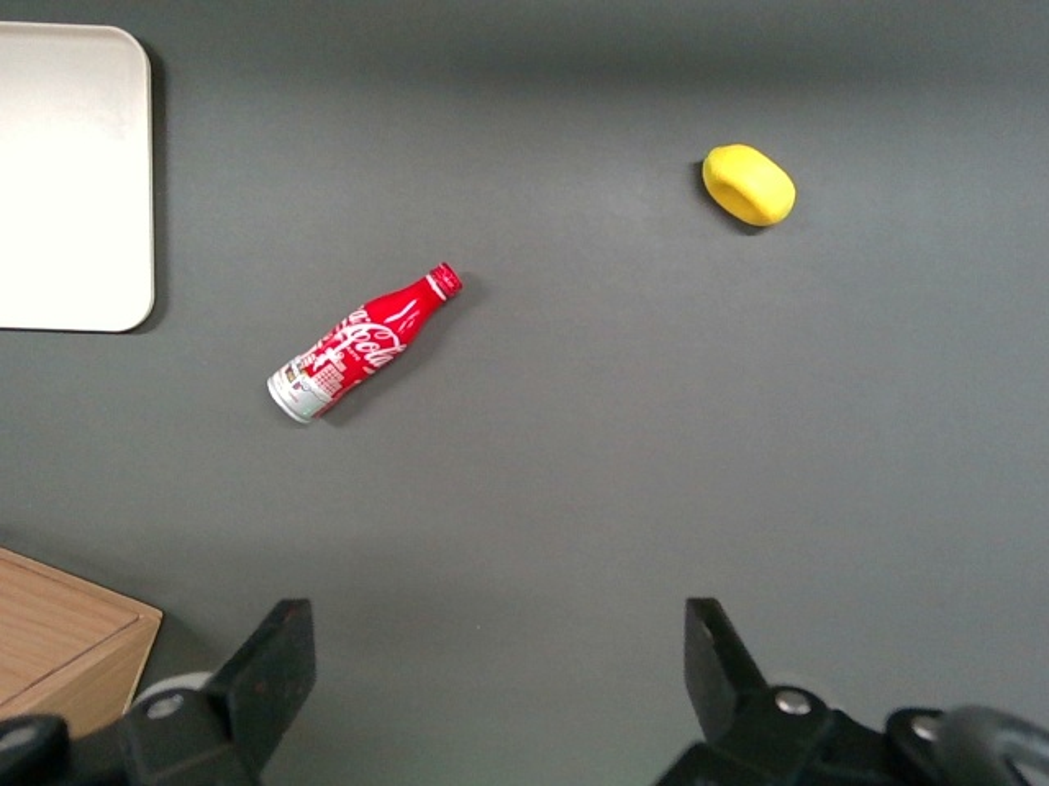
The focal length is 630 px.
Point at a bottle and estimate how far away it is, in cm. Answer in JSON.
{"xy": [387, 323], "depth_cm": 53.2}
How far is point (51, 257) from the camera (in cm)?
57.5
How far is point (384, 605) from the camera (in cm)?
60.0
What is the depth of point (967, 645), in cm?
60.3
